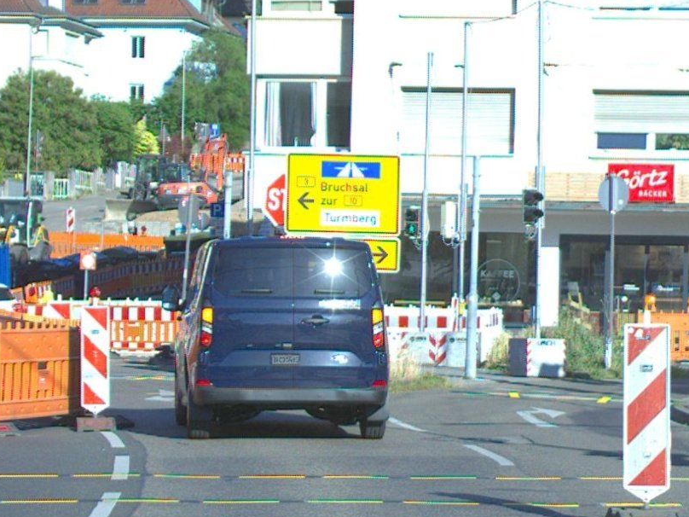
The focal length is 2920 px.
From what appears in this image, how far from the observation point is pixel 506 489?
71.8 ft

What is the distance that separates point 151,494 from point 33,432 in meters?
8.33

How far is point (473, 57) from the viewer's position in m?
63.6

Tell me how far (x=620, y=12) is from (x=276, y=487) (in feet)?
138

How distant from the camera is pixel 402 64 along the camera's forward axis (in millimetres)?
63962

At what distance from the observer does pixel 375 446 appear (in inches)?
1060

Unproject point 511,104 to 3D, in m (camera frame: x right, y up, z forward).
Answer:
(3.62, 3.33, 63.61)

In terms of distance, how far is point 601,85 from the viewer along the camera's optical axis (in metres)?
63.0

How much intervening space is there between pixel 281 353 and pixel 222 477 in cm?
496

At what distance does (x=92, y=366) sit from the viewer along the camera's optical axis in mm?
30913

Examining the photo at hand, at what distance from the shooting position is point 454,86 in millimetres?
63898

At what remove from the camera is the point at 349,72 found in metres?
64.9

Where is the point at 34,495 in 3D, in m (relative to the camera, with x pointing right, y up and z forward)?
(-2.21, -1.68, 20.90)

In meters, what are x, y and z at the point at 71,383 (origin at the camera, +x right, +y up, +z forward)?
(-2.82, -1.28, 30.31)

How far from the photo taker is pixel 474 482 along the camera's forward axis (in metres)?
22.5
